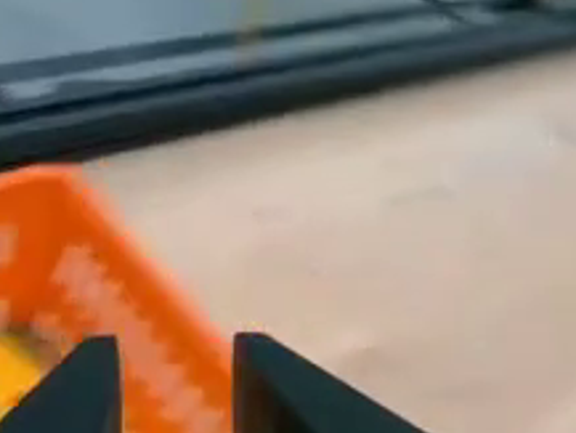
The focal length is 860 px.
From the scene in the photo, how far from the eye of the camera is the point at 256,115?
0.374 m

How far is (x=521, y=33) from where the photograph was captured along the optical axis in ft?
1.656

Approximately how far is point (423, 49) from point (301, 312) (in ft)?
0.648

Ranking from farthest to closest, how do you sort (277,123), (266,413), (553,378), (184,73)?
1. (277,123)
2. (184,73)
3. (553,378)
4. (266,413)

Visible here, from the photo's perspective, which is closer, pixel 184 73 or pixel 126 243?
pixel 126 243

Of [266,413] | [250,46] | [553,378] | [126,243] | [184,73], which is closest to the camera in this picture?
[266,413]

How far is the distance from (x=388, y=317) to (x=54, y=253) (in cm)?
13.3

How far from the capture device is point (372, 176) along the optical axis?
37.5 centimetres

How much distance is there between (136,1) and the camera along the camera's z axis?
2.272 metres

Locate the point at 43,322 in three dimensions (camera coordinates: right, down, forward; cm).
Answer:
(-6.7, 3.0, 23.0)

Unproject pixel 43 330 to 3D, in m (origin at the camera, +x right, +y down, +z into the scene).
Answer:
(-0.068, 0.032, 0.231)

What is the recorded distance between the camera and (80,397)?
8.3 cm

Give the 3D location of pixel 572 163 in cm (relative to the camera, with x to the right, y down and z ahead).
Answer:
(12.8, -2.5, 44.3)

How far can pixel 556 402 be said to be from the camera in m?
0.311

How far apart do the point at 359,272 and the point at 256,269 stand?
4.1 cm

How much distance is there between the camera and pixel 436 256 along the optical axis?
35.0cm

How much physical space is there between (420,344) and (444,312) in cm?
2.2

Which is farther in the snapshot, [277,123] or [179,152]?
[277,123]

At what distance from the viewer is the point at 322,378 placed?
0.308 feet

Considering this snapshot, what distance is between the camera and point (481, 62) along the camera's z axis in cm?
48.1

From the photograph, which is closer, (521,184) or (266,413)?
(266,413)

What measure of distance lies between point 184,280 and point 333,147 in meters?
0.119
